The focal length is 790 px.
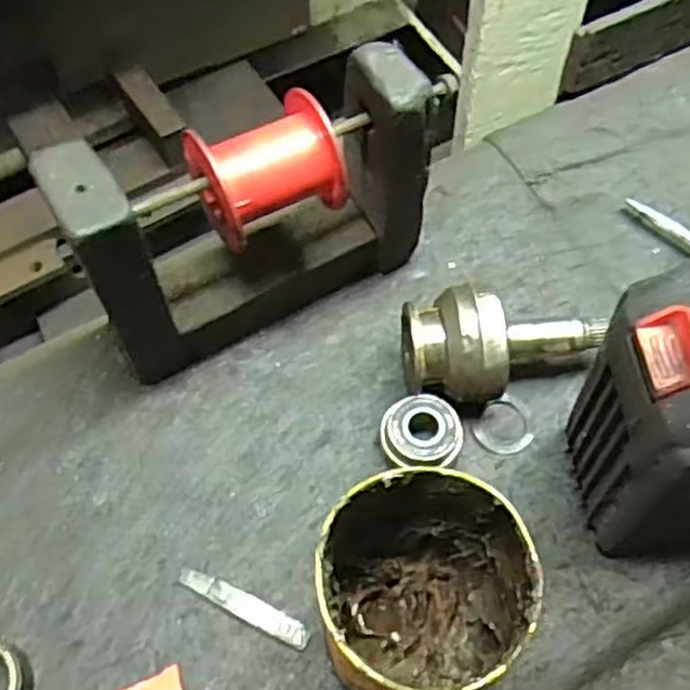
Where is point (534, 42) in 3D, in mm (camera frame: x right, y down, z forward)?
(156, -248, 645)

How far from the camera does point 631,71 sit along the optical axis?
1.712ft

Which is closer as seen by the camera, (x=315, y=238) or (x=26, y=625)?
(x=26, y=625)

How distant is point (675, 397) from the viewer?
259 millimetres

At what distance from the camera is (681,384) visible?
10.29 inches

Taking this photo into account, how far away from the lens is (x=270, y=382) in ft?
1.361

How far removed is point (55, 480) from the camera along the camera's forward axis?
39.0 cm

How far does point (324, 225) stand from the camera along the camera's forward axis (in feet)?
1.353

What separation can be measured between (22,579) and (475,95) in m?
0.506

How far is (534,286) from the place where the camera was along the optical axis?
44.5cm

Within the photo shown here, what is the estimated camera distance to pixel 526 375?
414 mm

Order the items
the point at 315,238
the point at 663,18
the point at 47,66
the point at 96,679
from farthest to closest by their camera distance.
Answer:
the point at 47,66 > the point at 663,18 > the point at 315,238 > the point at 96,679

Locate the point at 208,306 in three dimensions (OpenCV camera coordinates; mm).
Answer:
(-68, -19, 390)

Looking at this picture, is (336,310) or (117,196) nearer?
(117,196)

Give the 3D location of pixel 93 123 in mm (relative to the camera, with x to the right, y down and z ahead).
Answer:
(-216, -190, 684)

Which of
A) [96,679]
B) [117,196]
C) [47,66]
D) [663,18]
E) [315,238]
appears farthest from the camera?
[47,66]

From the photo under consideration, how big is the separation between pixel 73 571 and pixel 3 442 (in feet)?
0.259

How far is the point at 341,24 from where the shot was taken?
2.947 ft

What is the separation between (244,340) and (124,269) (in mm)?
115

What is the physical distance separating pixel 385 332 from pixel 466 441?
0.075 metres

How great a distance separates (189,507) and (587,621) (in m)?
0.194

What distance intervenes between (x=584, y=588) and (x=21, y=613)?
0.259 meters

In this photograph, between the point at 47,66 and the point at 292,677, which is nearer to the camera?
the point at 292,677
